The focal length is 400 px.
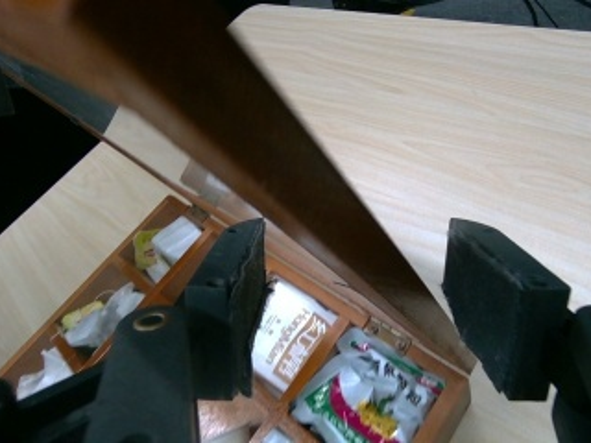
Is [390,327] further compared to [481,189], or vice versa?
[481,189]

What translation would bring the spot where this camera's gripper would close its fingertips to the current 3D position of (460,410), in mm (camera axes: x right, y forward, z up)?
(67, 83, -88)

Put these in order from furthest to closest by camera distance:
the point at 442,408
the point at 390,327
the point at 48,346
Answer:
the point at 48,346, the point at 390,327, the point at 442,408

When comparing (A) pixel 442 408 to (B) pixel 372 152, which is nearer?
(A) pixel 442 408

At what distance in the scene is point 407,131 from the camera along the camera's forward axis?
13.56 inches

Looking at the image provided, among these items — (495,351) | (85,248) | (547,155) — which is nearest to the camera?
(495,351)

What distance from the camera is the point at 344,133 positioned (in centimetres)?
37.2

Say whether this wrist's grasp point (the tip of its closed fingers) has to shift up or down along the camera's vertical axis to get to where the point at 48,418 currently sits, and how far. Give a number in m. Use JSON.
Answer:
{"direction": "down", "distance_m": 0.023}

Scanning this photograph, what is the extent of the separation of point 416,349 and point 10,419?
6.66 inches

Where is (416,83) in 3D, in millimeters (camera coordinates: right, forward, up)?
(116, 375, 131)

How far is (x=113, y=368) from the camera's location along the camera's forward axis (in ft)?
0.19

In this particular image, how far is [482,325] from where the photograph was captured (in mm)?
78

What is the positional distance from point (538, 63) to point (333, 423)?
334 mm

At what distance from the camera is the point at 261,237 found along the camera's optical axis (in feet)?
0.32

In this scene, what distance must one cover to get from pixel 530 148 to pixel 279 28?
0.38 meters

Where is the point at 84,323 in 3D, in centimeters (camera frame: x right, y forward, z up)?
(-14.5, 28.5, -7.1)

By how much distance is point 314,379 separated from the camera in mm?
208

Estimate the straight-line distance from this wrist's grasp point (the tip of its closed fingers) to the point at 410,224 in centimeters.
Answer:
19.2

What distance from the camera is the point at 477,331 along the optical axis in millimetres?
81

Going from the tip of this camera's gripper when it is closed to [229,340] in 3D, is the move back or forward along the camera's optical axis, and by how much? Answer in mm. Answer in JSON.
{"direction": "back", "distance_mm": 40}

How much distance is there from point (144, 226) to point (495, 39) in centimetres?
36.0

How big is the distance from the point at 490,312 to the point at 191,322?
0.183ft

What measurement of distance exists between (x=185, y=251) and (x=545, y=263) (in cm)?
23.8

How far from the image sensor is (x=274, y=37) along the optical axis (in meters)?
0.53

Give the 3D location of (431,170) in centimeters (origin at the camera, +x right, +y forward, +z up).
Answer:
(10.8, 31.1, 4.0)

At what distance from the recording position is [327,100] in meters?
0.41

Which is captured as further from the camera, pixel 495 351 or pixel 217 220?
pixel 217 220
